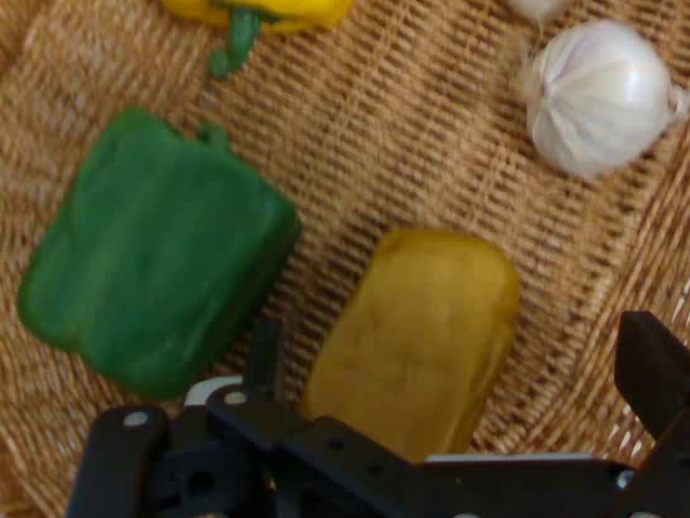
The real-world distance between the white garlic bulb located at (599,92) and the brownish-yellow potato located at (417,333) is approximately 10cm.
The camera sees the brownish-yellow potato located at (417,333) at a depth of 22cm.
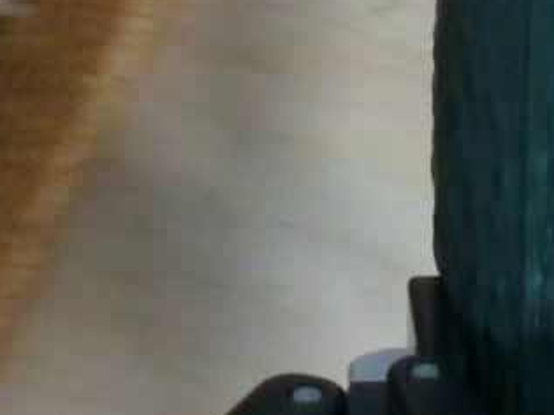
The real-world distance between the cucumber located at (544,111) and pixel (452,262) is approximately 3cm.
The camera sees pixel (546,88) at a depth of 16cm.
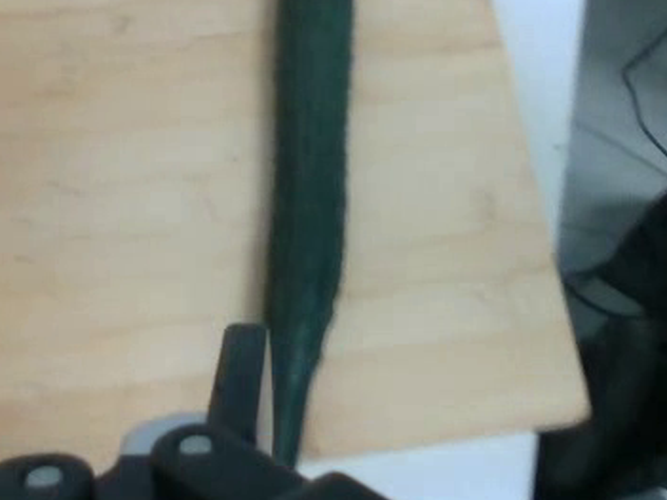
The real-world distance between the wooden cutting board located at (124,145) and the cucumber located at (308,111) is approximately 9cm.
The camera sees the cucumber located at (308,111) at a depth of 53cm.
